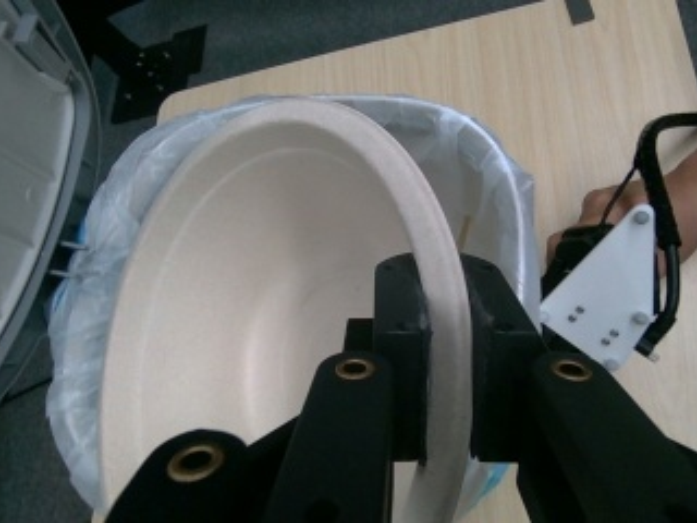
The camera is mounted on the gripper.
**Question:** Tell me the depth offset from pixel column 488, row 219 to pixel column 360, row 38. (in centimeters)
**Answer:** Roughly 116 cm.

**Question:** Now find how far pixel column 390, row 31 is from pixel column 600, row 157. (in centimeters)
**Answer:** Best guess: 108 cm.

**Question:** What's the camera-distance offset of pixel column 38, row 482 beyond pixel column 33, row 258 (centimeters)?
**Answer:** Approximately 115 cm.

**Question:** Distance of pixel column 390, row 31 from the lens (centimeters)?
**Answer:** Maybe 132 cm.

